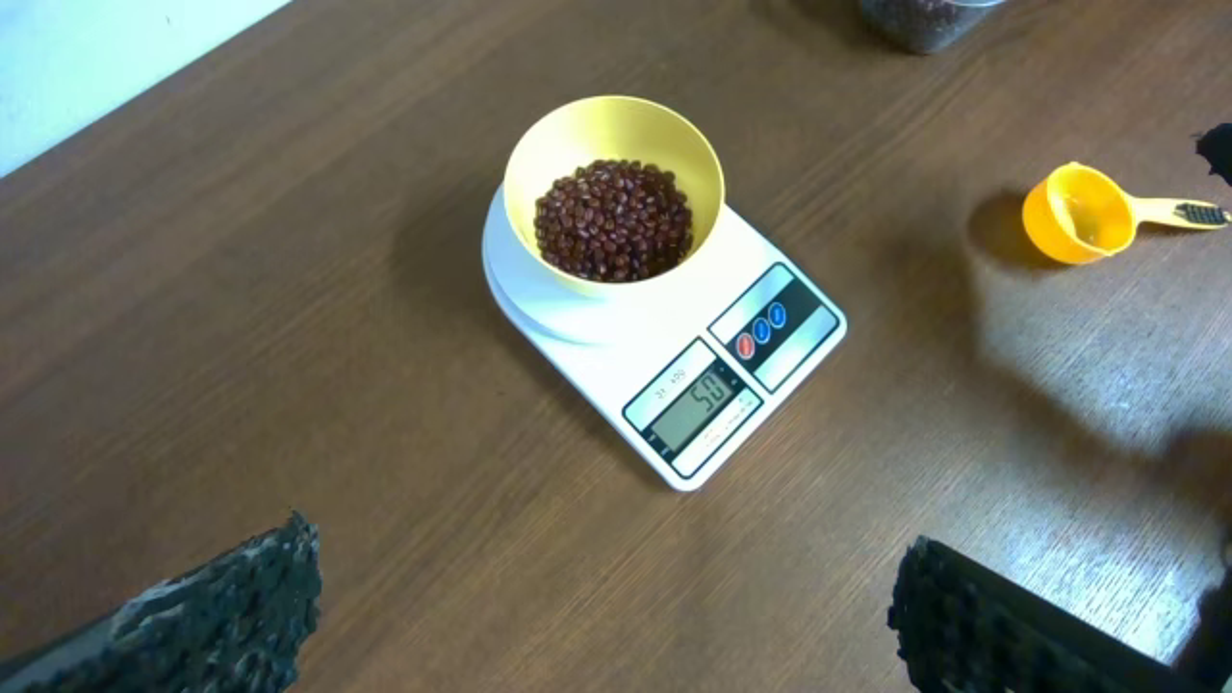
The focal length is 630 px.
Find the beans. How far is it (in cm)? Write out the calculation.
Position in the image: (615, 218)
Opposite edges: (534, 221), (692, 221)
Size in the image = 692 - 534 = 158 px
Real size ≈ 9.5 cm
Distance from the camera = focal length * real size / size in the image = 630 * 9.5 / 158 = 37.9 cm
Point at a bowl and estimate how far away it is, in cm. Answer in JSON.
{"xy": [534, 158], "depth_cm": 36.2}
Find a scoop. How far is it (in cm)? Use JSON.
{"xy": [1075, 212], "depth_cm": 41.8}
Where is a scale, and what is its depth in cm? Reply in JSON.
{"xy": [794, 347], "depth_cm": 38.2}
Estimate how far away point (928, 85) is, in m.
0.473
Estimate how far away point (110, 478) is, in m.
0.370
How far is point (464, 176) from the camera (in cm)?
44.2
